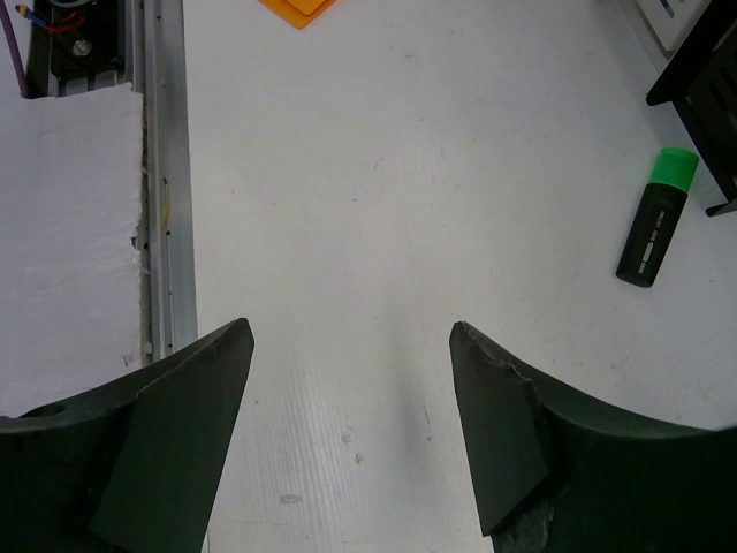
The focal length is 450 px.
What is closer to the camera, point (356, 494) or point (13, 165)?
point (356, 494)

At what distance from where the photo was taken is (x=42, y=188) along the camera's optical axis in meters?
0.393

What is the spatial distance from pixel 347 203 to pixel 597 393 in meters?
0.223

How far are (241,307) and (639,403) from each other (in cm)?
28.2

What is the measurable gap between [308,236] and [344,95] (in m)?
0.134

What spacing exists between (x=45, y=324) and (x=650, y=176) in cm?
47.7

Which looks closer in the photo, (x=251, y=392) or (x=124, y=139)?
(x=251, y=392)

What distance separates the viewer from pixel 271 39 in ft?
1.363

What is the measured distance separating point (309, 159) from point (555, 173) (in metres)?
0.195

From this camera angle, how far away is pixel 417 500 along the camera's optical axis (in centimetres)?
28.6

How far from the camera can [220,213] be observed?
366 millimetres

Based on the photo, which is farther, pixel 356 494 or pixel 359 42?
pixel 359 42

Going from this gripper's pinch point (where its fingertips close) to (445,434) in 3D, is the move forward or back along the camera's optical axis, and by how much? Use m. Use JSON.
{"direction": "forward", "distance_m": 0.147}

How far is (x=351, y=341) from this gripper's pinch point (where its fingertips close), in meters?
0.174

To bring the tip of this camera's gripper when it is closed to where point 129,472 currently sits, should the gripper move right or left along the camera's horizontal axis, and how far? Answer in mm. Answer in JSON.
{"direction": "left", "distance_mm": 35}

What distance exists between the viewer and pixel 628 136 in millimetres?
345

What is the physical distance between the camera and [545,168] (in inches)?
13.59

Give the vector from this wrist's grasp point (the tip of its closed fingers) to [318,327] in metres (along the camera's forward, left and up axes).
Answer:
(0.178, 0.030, -0.016)

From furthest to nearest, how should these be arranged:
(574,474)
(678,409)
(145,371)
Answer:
(678,409) → (145,371) → (574,474)

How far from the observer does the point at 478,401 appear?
0.379ft

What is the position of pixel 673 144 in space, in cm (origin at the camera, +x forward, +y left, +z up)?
(33.9, -23.1, 10.5)

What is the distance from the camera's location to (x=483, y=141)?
0.358m

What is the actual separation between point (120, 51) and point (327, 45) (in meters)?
0.204

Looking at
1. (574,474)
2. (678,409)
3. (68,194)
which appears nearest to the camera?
(574,474)

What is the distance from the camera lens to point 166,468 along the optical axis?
0.295ft

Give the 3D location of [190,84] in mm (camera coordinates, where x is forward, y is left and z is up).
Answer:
(409, 163, 182)

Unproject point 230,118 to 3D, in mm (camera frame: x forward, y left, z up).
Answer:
(393, 121, 145)
